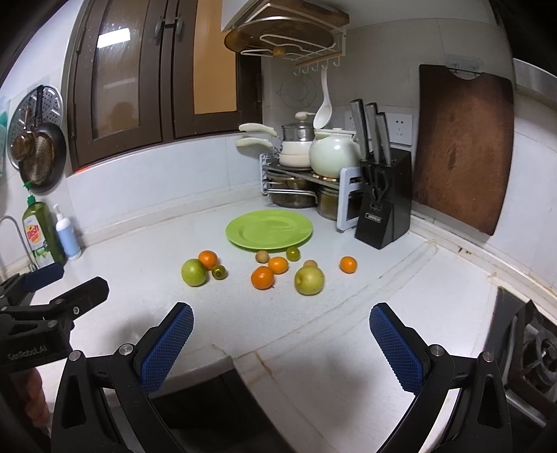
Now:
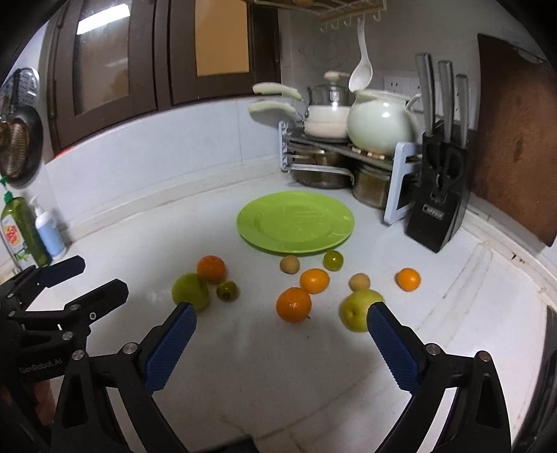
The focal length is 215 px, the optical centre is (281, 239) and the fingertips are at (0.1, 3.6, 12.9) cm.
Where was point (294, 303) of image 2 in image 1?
[261, 275]
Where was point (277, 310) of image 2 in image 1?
[251, 282]
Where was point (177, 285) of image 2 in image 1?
[184, 267]
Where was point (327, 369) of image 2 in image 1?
[283, 316]
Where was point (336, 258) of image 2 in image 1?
[294, 251]
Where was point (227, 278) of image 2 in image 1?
[218, 264]
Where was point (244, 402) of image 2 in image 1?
[227, 336]
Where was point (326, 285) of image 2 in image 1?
[286, 269]
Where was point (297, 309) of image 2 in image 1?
[263, 279]
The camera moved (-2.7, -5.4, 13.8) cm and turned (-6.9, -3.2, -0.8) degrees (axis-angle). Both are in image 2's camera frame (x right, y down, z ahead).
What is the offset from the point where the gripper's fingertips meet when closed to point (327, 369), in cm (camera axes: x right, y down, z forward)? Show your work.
Same point in image 1: (283, 316)
Lens distortion: too large to triangulate
Depth by eye ≈ 18.9 cm
Right of the camera ≈ 4.7 cm
Down from the camera ≈ 13.3 cm
Offset = (right, down, depth) - fingertips = (4.7, 13.3, 18.9) - (0.1, 3.6, 12.9) = (4.6, 9.7, 6.0) cm
Would closing now pinch that exact spot? no
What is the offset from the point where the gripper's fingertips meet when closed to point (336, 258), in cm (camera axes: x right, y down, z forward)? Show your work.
Same point in image 1: (294, 251)
Lens distortion: small
Without the rotation = (294, 251) rotated by (6.9, 3.2, 0.8) degrees = (306, 225)
Shift in y = 225 - 258 = -33 px
Pixels from centre = 225 - 239 = -14 px
Depth = (focal length * move down - pixels from centre * move ahead) / shift = (215 * (-5.4) - (-14) * 13.8) / (-33) = (-1161 - (-193.2)) / (-33) = -967.8 / (-33) = 29.3 cm
Right of the camera = (x - centre x) * depth / focal length = (336 - 281) * 29.3 / 215 = 7.5 cm
Down from the camera = (y - centre y) * depth / focal length = (258 - 239) * 29.3 / 215 = 2.6 cm
Offset = (right, down, depth) - fingertips = (7.5, 2.6, 29.3) - (0.1, 3.6, 12.9) = (7.4, -1.0, 16.4) cm
Would closing now pinch that exact spot? no
